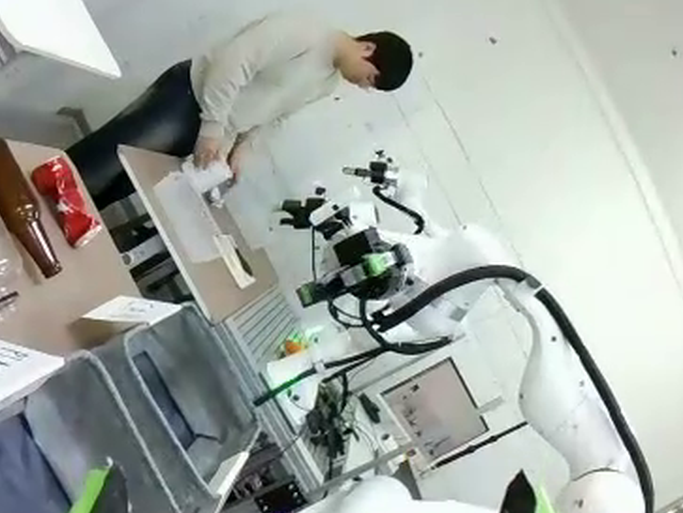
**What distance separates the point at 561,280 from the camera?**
Roughly 332.4 centimetres

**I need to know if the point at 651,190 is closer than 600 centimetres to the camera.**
Yes

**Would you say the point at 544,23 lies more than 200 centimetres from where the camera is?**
Yes

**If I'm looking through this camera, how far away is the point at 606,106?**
Roughly 319.3 centimetres

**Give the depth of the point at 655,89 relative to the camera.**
Roughly 275.6 centimetres

